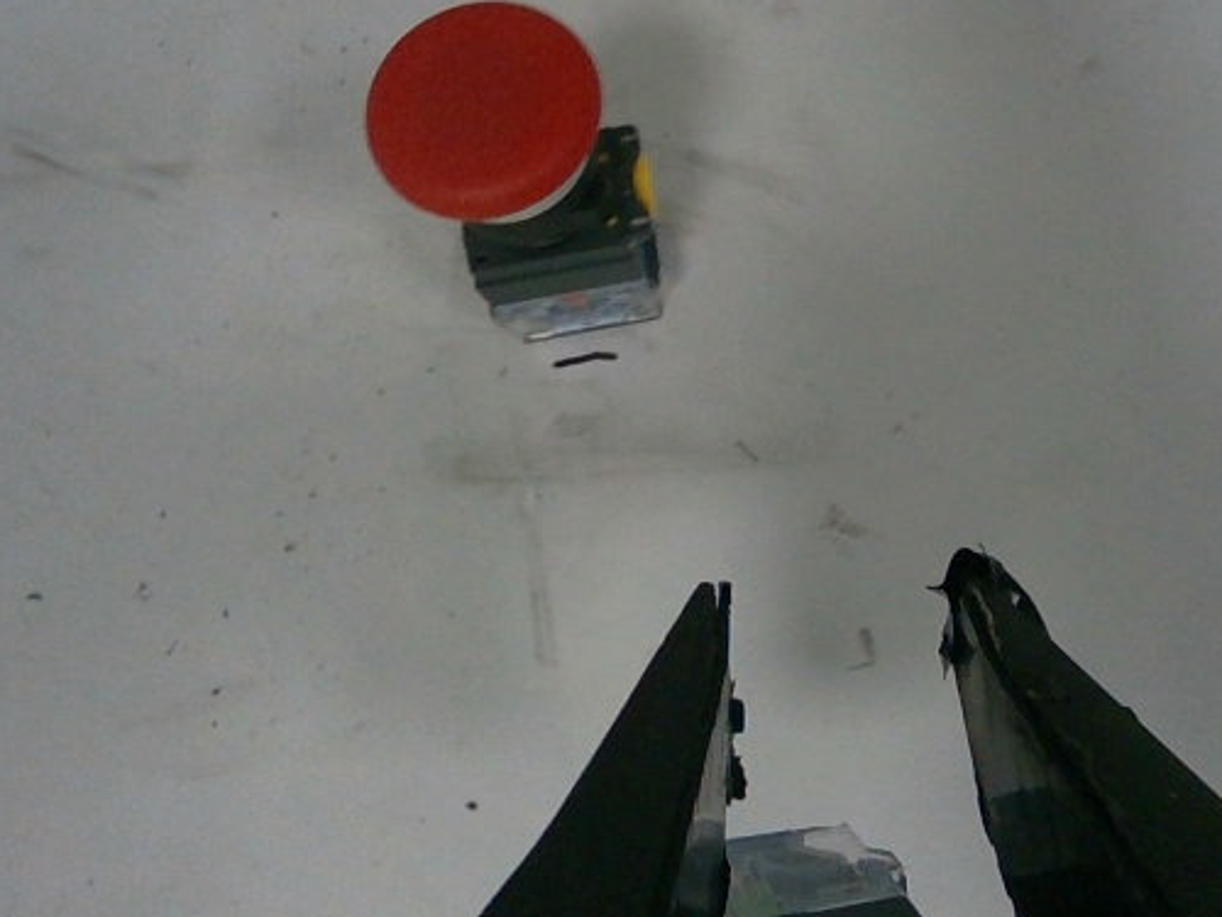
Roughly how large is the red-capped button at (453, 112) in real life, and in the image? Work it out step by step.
Real size ≈ 3.7 cm
Edge pixels: (367, 112), (600, 112)
Size in pixels = 600 - 367 = 233 px
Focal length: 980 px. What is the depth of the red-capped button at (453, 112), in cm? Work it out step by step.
Distance = focal length × real size / size in pixels = 980 × 3.7 / 233 = 15.6 cm
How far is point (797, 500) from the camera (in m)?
0.204
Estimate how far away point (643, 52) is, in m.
0.233
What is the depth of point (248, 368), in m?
0.223
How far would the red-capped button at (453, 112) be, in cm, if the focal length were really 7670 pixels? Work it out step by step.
Distance = focal length × real size / size in pixels = 7670 × 3.7 / 233 = 121.8 cm
